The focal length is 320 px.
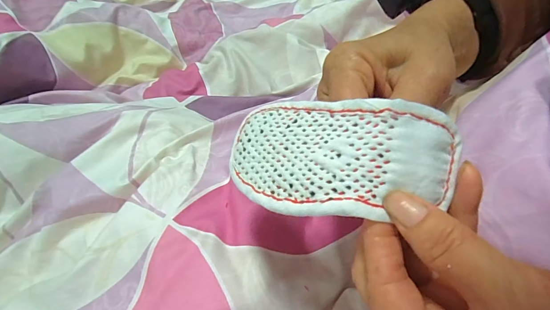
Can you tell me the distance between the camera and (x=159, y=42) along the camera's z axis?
46.9cm

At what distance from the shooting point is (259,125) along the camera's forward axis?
0.601ft

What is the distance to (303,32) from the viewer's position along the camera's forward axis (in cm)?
46.7

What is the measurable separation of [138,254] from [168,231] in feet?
0.09

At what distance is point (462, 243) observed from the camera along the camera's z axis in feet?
0.38

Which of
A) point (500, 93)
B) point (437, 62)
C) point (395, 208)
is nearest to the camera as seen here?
point (395, 208)

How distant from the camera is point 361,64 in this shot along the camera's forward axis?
0.602 feet

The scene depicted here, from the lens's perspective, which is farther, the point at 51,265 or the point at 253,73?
the point at 253,73

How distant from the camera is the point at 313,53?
1.480 feet

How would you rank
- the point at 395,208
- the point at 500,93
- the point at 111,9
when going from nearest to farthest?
the point at 395,208 < the point at 500,93 < the point at 111,9

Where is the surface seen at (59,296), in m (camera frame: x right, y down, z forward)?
(-0.164, 0.108, 0.243)

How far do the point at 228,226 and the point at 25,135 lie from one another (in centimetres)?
22.0

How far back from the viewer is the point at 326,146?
153 millimetres

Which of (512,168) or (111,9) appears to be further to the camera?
(111,9)

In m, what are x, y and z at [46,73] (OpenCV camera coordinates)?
(-0.283, -0.101, 0.394)

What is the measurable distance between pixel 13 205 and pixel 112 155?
0.378 feet

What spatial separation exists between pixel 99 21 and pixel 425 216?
0.48 m

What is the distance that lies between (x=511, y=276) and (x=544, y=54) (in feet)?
0.63

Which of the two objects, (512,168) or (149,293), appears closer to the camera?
(512,168)

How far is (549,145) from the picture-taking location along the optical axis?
0.629 feet

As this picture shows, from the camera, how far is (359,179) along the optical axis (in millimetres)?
143

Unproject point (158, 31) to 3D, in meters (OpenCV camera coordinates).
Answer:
(-0.171, -0.180, 0.465)

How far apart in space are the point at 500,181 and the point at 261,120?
0.503 ft
